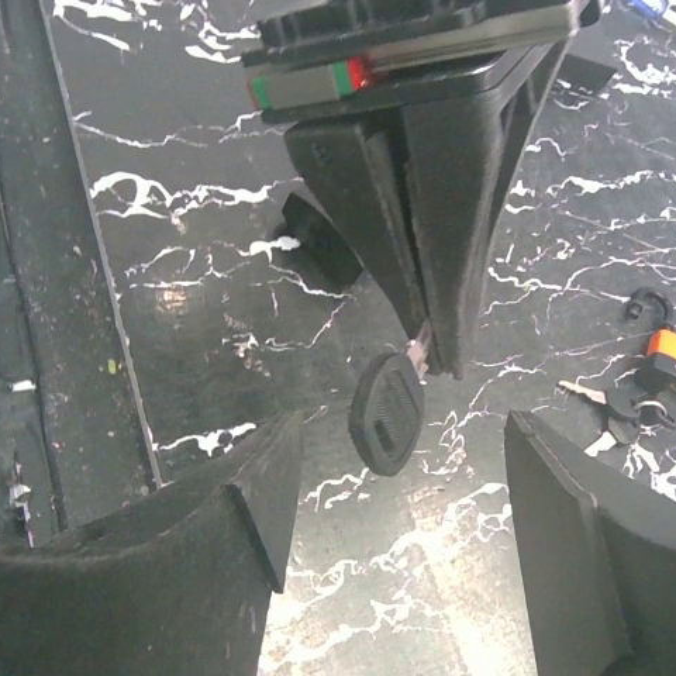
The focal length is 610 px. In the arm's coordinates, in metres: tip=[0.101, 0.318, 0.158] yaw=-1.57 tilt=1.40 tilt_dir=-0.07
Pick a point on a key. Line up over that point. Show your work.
Key: pixel (386, 410)
Spot straight below the gripper: (380, 416)
Gap right in the image ≈ 0.000 m
Gap up in the image ≈ 0.000 m
Image right, in the arm's axes = (cos(yaw), sin(yaw)) = (cos(-1.57), sin(-1.57)) = (0.001, -1.000)
Image up, in the arm's axes = (-sin(yaw), cos(yaw)) = (1.000, 0.001)
Move = gap right × image right + gap up × image up = 0.000 × (0.001, -1.000) + 0.000 × (1.000, 0.001) = (0.000, 0.000) m
New position = tip + move = (0.101, 0.318) + (0.000, 0.000) = (0.101, 0.318) m
Distance to move = √(0.000² + 0.000²) = 0.000 m
Lined up before the move (within 0.02 m)? 0.000 < 0.02, so yes
